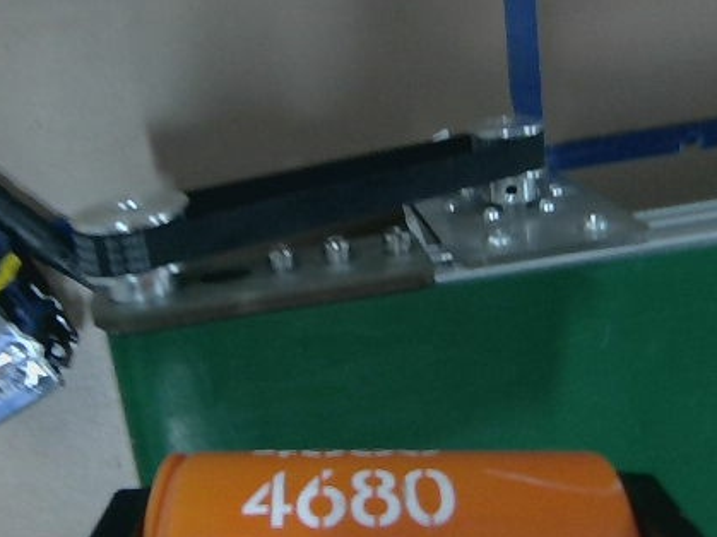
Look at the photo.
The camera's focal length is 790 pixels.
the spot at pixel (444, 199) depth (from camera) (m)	0.219
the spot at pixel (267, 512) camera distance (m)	0.129
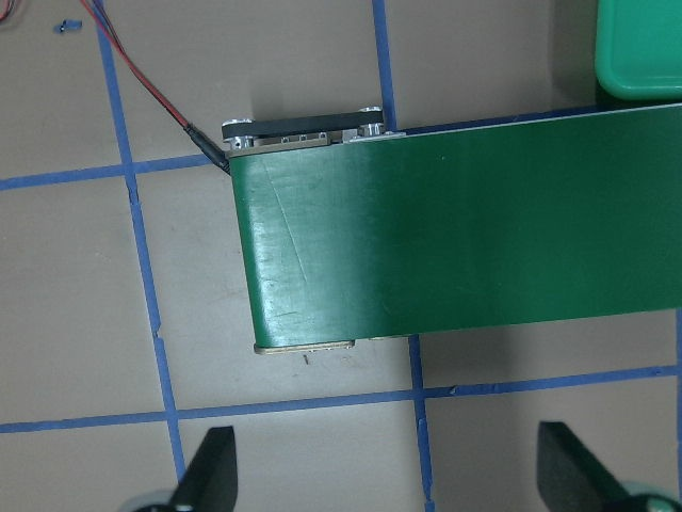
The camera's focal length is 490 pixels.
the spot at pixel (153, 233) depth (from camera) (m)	0.453
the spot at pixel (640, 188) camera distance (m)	0.359
